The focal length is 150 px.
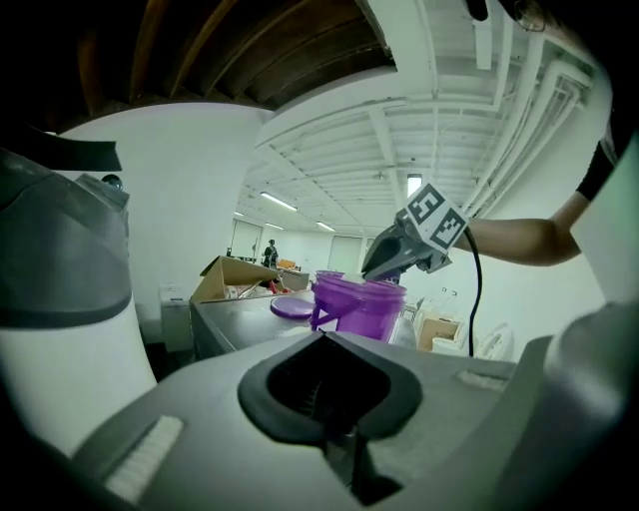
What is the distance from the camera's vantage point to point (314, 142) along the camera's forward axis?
70.19 inches

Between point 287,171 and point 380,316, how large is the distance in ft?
9.753

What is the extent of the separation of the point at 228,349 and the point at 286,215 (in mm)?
4646

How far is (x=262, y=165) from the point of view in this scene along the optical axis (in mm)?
2454

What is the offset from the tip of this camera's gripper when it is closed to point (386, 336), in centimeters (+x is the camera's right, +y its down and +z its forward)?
(9.7, 7.4, 10.1)

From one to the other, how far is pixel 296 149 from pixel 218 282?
220.4cm

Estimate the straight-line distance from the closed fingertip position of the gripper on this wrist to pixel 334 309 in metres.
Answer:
0.091

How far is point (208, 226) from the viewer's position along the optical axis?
1.056 m

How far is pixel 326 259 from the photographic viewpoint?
4854 mm

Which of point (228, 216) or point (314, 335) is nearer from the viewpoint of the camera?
point (314, 335)

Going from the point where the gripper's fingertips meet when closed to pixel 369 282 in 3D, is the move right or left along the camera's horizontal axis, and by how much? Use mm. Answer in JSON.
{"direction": "right", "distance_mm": 84}

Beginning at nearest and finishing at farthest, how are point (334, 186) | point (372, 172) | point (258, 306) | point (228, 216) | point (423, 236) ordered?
1. point (423, 236)
2. point (258, 306)
3. point (228, 216)
4. point (372, 172)
5. point (334, 186)

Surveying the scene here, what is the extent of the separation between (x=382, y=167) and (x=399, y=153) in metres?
0.301

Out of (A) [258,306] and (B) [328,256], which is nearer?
(A) [258,306]

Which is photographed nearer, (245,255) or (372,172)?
(372,172)

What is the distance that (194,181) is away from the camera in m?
0.873

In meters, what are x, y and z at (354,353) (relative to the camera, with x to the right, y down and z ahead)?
(0.019, 0.054, 0.074)

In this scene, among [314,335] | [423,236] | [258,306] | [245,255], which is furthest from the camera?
[245,255]

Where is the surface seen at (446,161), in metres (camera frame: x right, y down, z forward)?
(1.664, -1.265, 1.444)

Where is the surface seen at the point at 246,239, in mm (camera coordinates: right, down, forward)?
(-2316, -545, 4377)

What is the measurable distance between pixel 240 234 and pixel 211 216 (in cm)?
362.2

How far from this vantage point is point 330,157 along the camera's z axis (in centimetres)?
206.6

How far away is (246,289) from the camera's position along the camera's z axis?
33.68 inches

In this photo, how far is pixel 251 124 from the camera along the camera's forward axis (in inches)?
44.21

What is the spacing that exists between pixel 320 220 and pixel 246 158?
11.864ft

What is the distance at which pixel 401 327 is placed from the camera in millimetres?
460

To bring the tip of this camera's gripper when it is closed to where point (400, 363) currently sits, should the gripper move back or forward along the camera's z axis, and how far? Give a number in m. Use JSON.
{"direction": "back", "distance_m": 0.051}
